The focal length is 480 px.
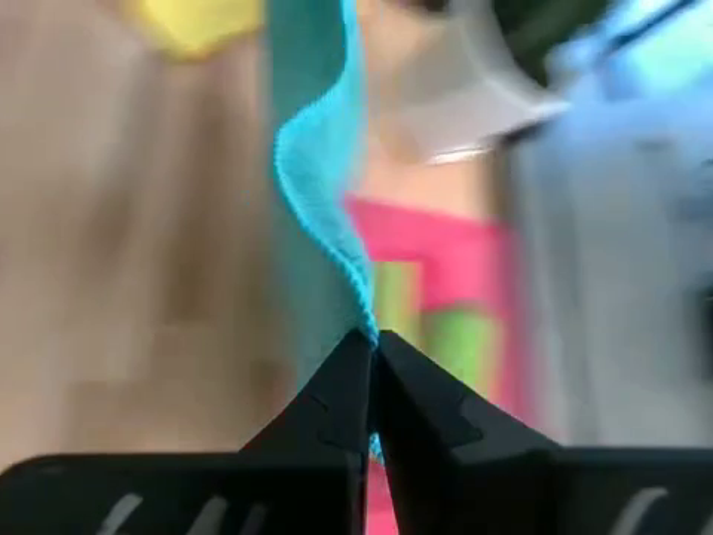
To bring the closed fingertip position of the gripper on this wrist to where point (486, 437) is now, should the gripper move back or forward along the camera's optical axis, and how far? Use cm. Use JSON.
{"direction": "back", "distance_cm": 4.8}

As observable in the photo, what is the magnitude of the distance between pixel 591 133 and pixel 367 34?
6.520 ft

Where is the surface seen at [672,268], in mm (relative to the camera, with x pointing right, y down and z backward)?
(1361, 3, -2175)

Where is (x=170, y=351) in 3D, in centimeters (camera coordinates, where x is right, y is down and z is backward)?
(-13.5, 6.0, -33.8)

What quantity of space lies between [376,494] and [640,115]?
2.711 m

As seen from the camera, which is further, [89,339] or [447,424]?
[89,339]

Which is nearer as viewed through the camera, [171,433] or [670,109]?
[171,433]

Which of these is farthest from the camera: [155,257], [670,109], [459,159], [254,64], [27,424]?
[670,109]

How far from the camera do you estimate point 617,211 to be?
6.955ft

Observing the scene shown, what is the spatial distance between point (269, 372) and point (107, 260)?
0.481ft

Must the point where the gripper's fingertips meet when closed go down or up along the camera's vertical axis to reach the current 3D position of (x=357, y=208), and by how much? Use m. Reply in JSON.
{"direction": "up", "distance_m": 0.074}

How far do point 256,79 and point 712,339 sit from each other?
2373 millimetres

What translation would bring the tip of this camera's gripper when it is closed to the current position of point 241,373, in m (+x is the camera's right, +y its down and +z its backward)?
(-0.091, 0.062, -0.253)

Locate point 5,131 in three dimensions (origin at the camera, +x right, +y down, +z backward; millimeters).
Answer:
(-246, -95, -318)

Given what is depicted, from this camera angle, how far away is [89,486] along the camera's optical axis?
0.112 feet

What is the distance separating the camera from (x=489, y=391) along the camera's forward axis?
1.546ft

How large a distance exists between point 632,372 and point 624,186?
861mm

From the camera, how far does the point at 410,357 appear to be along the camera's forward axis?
0.294ft

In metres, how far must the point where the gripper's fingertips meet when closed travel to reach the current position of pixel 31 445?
0.275

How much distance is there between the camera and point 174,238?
36.4 centimetres

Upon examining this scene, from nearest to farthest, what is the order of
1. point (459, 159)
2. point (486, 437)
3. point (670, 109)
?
point (486, 437) < point (459, 159) < point (670, 109)

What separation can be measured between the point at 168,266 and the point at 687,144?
9.871 feet

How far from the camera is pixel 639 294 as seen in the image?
1991 mm

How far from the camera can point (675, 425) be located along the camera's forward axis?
1832 millimetres

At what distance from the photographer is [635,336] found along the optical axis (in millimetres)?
1885

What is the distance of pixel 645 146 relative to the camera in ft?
7.971
